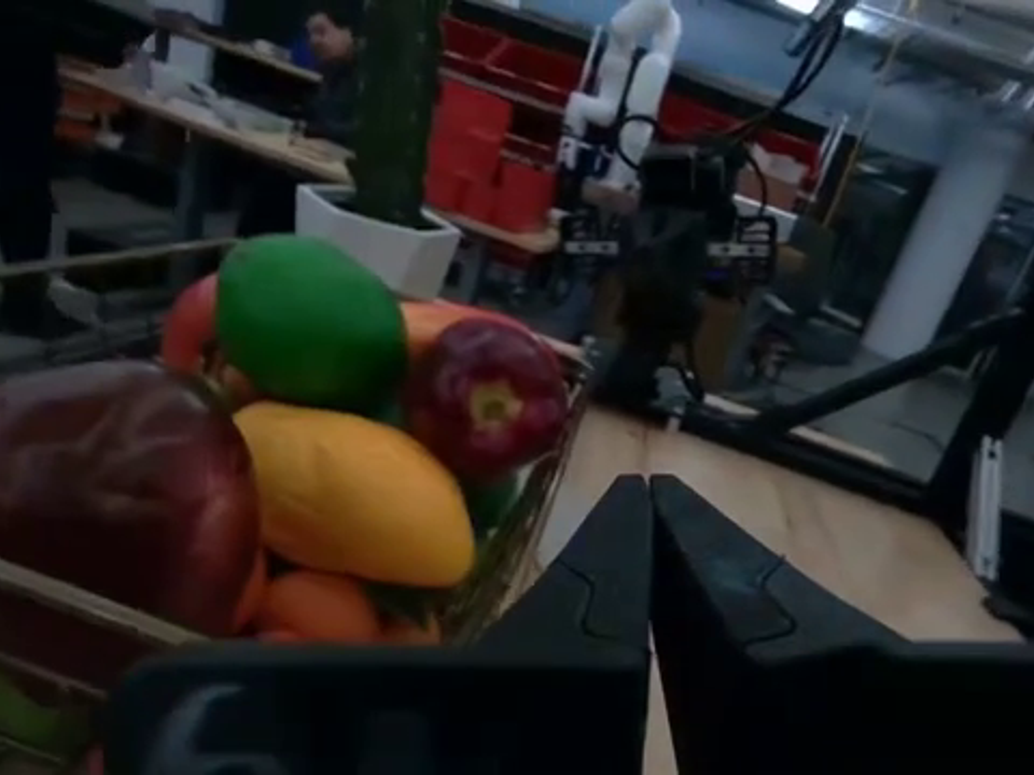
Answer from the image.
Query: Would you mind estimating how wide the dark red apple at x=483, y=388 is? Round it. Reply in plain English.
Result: The physical width of the dark red apple at x=483, y=388 comes out to 0.06 meters.
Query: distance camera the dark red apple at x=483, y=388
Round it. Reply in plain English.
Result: The dark red apple at x=483, y=388 has a depth from the camera of 0.25 meters.
